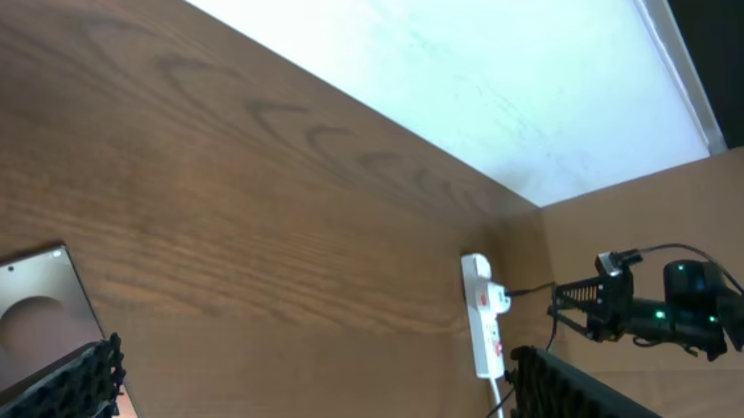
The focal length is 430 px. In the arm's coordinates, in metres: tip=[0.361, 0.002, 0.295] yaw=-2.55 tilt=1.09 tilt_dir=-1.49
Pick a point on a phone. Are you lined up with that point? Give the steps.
Phone: pixel (25, 318)
Going straight down, the gripper lands at: (26, 396)
Offset right in the picture: about -0.016 m
Offset up in the picture: about 0.050 m
Picture right, in the arm's axes = (cos(yaw), sin(yaw)) = (cos(-2.55), sin(-2.55)) = (-0.830, -0.558)
Picture up, in the arm's axes = (-sin(yaw), cos(yaw)) = (0.558, -0.830)
Move = offset right * picture right + offset up * picture up = -0.016 * (-0.830, -0.558) + 0.050 * (0.558, -0.830) = (0.041, -0.033) m
Target = tip + move = (0.361, 0.002) + (0.041, -0.033) = (0.402, -0.031) m
Length of the move = sqrt(0.041^2 + (-0.033)^2) = 0.053 m
Lined up (within 0.02 m)? 0.053 >= 0.02, so no
